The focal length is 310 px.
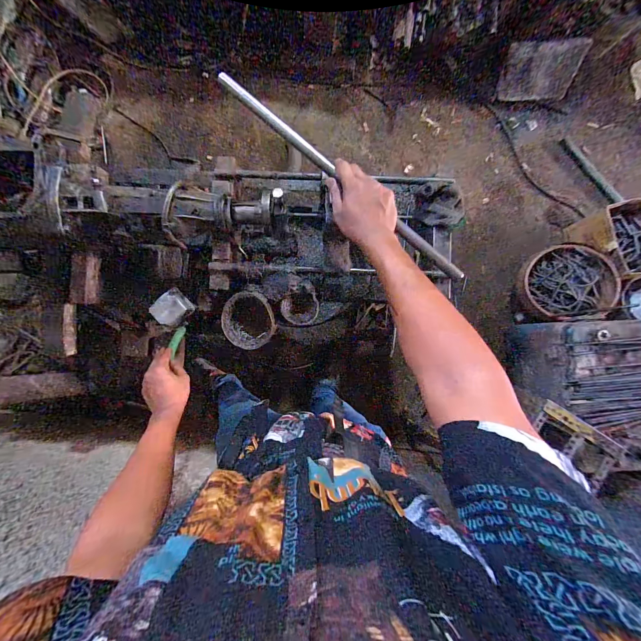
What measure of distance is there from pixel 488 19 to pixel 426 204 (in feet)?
3.760

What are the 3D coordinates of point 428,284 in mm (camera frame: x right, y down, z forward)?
(134, -45, 382)

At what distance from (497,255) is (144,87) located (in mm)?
1763

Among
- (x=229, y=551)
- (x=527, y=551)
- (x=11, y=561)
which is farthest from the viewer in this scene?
(x=11, y=561)

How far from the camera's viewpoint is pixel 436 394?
0.317 meters

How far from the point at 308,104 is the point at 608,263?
1.418 meters

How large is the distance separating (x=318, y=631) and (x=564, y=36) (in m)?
1.964

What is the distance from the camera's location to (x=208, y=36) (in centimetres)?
129.6

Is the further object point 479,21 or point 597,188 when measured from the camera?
point 597,188

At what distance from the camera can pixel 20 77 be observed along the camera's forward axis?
1.272 metres

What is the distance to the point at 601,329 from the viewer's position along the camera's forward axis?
40.63 inches

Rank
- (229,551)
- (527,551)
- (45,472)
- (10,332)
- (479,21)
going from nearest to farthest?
(527,551), (229,551), (45,472), (479,21), (10,332)

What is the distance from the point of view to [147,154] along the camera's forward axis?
4.450 ft

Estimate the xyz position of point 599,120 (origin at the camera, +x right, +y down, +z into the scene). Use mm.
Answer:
(1364, -975, 1501)

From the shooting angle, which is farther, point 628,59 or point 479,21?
point 628,59

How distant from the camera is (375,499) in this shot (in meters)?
0.293

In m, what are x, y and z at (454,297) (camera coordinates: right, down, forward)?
(0.615, -0.104, 1.417)

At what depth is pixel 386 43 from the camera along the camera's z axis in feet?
4.274

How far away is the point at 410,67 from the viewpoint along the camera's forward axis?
52.26 inches

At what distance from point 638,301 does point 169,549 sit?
172.8 centimetres

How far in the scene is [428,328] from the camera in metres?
0.342

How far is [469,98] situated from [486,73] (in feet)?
0.337
